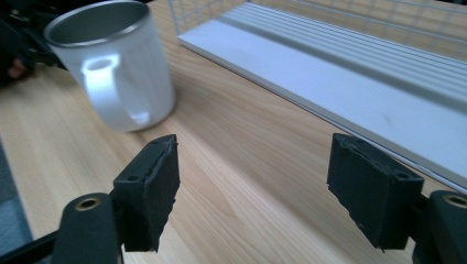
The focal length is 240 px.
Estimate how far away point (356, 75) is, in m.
0.253
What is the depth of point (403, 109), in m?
0.216
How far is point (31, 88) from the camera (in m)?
0.325
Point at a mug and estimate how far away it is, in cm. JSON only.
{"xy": [85, 32], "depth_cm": 22.7}
